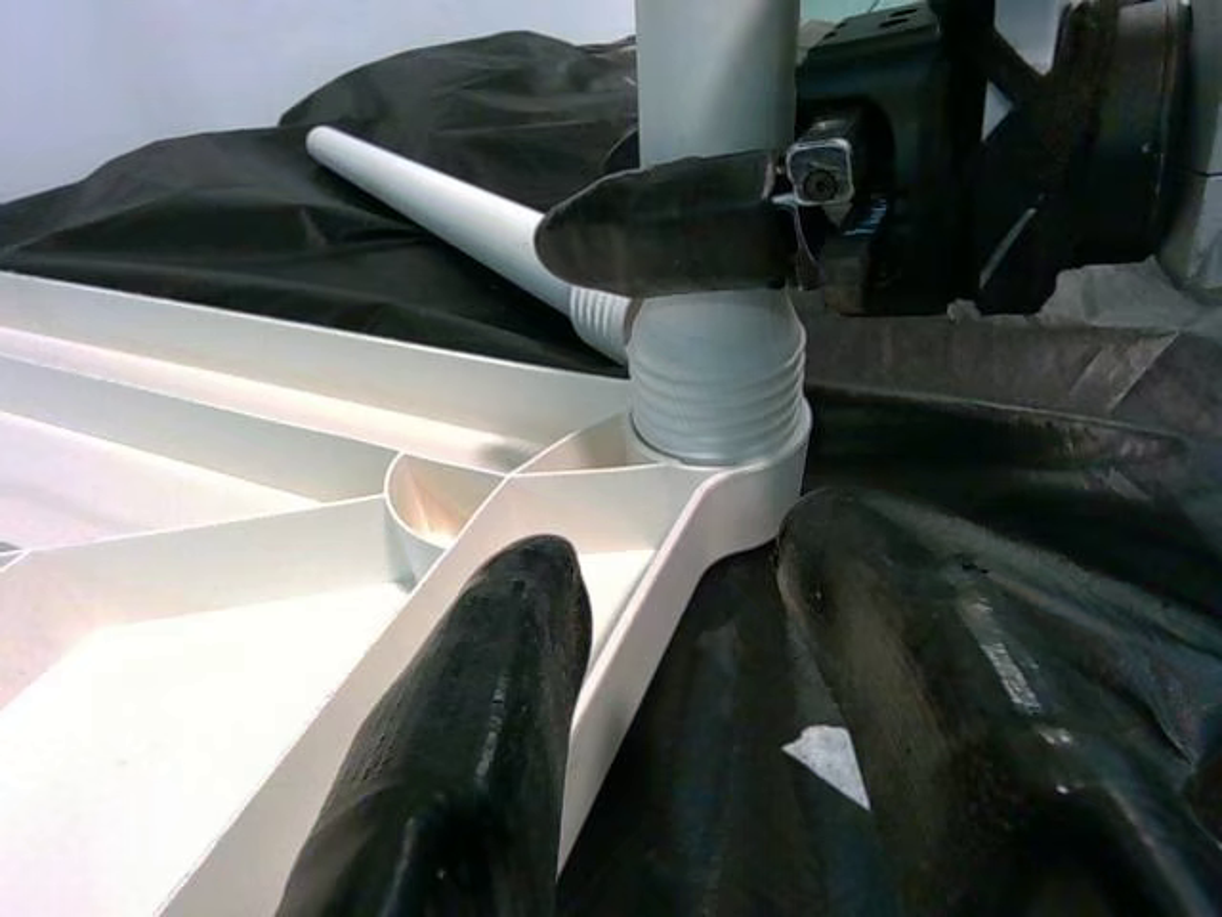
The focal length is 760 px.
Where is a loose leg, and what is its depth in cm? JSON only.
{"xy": [447, 211], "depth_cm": 35.2}
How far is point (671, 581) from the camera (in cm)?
17.9
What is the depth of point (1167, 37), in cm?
11.8
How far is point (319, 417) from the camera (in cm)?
28.4
